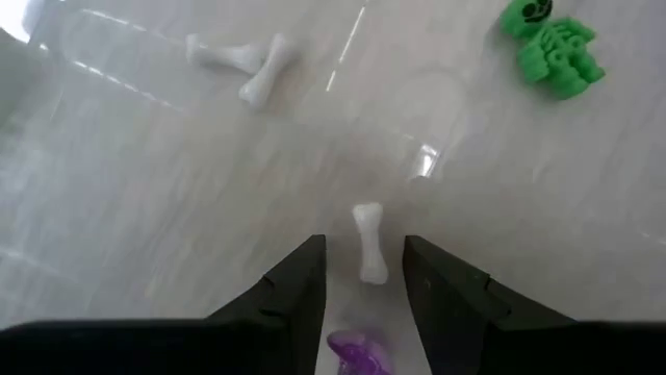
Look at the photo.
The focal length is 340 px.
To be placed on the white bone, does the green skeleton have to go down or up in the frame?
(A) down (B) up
A
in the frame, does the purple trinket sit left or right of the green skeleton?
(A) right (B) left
B
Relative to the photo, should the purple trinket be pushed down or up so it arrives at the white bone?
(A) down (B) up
B
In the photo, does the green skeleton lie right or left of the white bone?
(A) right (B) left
A
